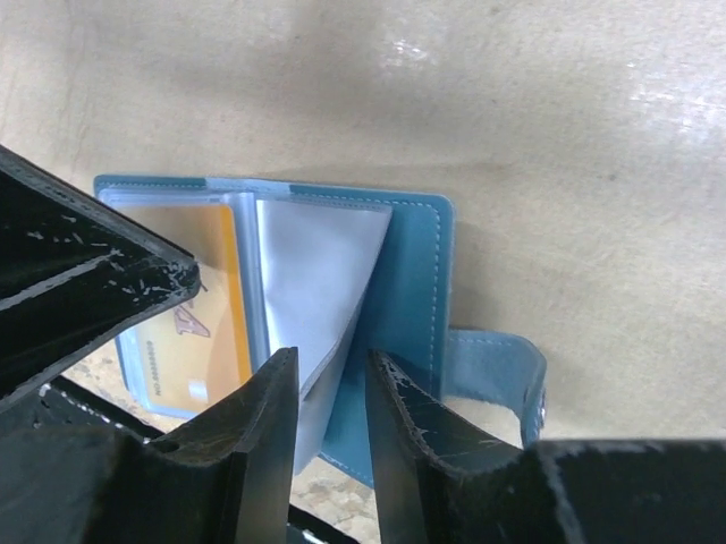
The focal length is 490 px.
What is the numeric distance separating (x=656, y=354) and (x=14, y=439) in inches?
6.30

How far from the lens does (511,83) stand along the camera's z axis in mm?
141

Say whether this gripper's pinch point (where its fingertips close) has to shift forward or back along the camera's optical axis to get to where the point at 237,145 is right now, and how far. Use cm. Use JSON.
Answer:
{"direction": "forward", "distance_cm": 2.9}

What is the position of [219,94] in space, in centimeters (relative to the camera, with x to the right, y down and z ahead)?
(-5.1, -6.3, 17.4)

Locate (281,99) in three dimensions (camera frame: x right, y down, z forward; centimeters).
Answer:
(-2.8, -5.9, 16.6)

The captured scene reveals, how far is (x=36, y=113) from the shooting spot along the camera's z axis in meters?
0.21

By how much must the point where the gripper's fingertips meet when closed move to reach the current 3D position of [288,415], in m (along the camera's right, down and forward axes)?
(-0.007, 0.004, -0.039)

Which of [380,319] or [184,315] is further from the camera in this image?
[184,315]

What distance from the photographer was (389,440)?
3.51 inches

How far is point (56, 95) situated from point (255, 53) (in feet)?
0.33

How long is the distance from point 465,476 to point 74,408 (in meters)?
0.27

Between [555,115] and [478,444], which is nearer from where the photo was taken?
[478,444]

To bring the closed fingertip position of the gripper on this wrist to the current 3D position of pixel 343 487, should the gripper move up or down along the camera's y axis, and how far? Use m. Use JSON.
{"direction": "down", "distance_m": 0.062}

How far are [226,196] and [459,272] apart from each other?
0.272 feet

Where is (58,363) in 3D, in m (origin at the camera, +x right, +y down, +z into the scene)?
(-0.078, 0.023, 0.121)

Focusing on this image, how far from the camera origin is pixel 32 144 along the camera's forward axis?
8.36 inches

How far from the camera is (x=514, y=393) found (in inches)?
6.31

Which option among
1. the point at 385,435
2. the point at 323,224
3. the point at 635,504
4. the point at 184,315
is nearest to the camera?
the point at 635,504

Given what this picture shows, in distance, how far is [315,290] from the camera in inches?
6.53

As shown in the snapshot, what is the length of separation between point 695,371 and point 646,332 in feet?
0.06

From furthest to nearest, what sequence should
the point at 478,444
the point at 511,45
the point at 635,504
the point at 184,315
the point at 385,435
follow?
the point at 184,315, the point at 511,45, the point at 385,435, the point at 478,444, the point at 635,504

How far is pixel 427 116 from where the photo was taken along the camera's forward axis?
0.15 meters

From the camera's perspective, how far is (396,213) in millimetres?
155

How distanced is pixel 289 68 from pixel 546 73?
7.9 cm

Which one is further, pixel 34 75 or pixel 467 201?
pixel 34 75

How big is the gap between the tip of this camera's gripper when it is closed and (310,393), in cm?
2.3

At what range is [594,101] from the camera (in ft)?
0.45
